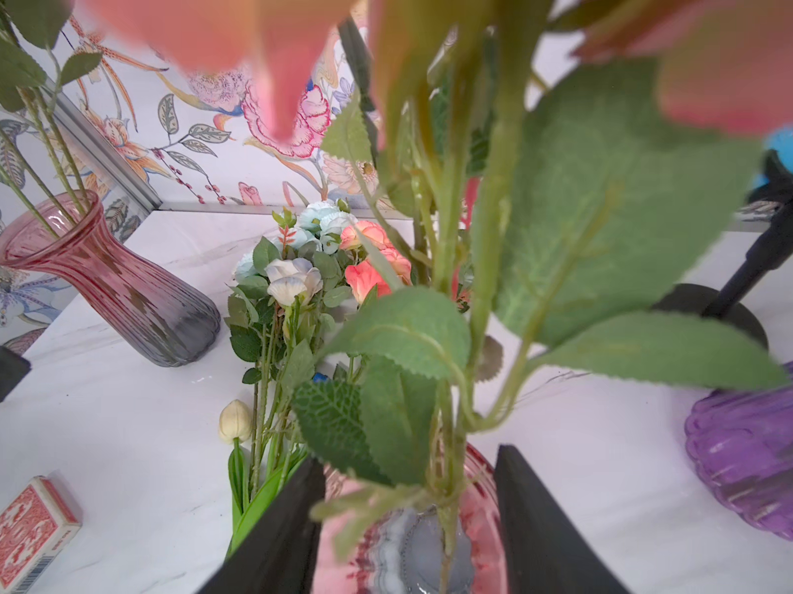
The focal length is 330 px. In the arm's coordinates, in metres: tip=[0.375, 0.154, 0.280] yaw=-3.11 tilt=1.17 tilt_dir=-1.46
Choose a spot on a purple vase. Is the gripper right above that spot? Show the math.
Purple vase: at (790, 450)
Where the gripper would land: (464, 549)
Offset right in the picture ≈ 0.231 m
Offset up in the picture ≈ 0.046 m
Picture right, in the arm's axes = (cos(yaw), sin(yaw)) = (cos(-3.11), sin(-3.11)) = (-1.000, -0.032)
Picture up, in the arm's axes = (-sin(yaw), cos(yaw)) = (0.032, -1.000)
Move = offset right × picture right + offset up × picture up = 0.231 × (-1.000, -0.032) + 0.046 × (0.032, -1.000) = (-0.230, -0.053) m
Target = tip + move = (0.375, 0.154) + (-0.230, -0.053) = (0.145, 0.101) m
Distance to move = √((-0.230)² + (-0.053)²) = 0.236 m
Lined up (within 0.02 m)? 0.236 ≥ 0.02, so no
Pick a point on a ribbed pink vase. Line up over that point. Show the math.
Ribbed pink vase: at (156, 310)
Where the gripper would land: (464, 549)
Offset right in the picture ≈ -0.356 m
Offset up in the picture ≈ 0.217 m
Picture right, in the arm's axes = (cos(yaw), sin(yaw)) = (cos(-3.11), sin(-3.11)) = (-1.000, -0.032)
Picture up, in the arm's axes = (-sin(yaw), cos(yaw)) = (0.032, -1.000)
Move = offset right × picture right + offset up × picture up = -0.356 × (-1.000, -0.032) + 0.217 × (0.032, -1.000) = (0.363, -0.206) m
Target = tip + move = (0.375, 0.154) + (0.363, -0.206) = (0.738, -0.052) m
Distance to move = √(0.363² + (-0.206)²) = 0.417 m
Lined up already (within 0.02 m)? 0.417 ≥ 0.02, so no
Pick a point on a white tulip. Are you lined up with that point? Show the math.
White tulip: at (235, 425)
Where the gripper would land: (464, 549)
Offset right in the picture ≈ -0.241 m
Offset up in the picture ≈ 0.101 m
Picture right, in the arm's axes = (cos(yaw), sin(yaw)) = (cos(-3.11), sin(-3.11)) = (-1.000, -0.032)
Picture up, in the arm's axes = (-sin(yaw), cos(yaw)) = (0.032, -1.000)
Move = offset right × picture right + offset up × picture up = -0.241 × (-1.000, -0.032) + 0.101 × (0.032, -1.000) = (0.244, -0.093) m
Target = tip + move = (0.375, 0.154) + (0.244, -0.093) = (0.619, 0.061) m
Distance to move = √(0.244² + (-0.093)²) = 0.261 m
Lined up (within 0.02 m)? 0.261 ≥ 0.02, so no
